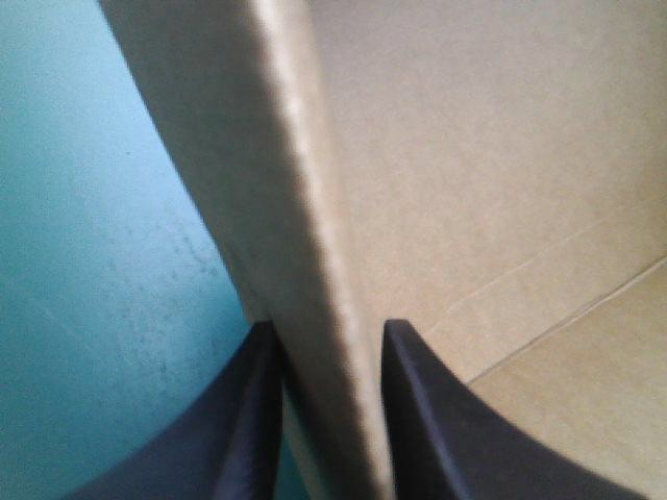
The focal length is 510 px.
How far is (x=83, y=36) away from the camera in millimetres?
376

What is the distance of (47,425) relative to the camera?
0.29 metres

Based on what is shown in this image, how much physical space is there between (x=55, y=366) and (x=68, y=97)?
0.590ft

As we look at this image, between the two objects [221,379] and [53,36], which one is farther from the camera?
[53,36]

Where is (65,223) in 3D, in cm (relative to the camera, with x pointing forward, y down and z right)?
(33.1, -0.1, -16.8)

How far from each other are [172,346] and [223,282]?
50 mm

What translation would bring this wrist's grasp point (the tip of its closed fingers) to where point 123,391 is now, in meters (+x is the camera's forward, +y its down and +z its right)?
(0.189, 0.068, -0.124)

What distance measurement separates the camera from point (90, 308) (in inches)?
12.54

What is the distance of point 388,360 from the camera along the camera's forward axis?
105 mm

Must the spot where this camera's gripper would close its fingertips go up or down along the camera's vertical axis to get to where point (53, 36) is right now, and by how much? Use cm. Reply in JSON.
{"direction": "up", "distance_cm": 16.5}

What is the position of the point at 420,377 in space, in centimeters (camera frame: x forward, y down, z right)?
(8.9, 2.7, 1.6)

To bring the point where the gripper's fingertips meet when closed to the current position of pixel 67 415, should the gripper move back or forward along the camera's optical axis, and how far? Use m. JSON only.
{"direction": "forward", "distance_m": 0.179}

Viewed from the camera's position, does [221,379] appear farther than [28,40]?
No

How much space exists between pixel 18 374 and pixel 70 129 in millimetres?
159

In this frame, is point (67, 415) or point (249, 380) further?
point (67, 415)

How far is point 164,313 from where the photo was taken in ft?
1.07

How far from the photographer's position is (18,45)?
0.36m

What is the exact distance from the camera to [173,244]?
342 mm

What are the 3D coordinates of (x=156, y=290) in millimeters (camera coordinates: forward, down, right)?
(330, 42, -110)

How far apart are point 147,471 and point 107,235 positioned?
29.6cm

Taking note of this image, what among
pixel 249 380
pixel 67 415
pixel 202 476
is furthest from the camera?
pixel 67 415

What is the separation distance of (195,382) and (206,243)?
0.09 metres

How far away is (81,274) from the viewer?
0.32 meters

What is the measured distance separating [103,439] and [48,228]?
13.3 cm

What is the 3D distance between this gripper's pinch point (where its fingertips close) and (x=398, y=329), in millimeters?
19

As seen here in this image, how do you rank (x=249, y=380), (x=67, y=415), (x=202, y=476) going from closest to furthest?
(x=202, y=476) → (x=249, y=380) → (x=67, y=415)

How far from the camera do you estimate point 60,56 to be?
1.202 ft
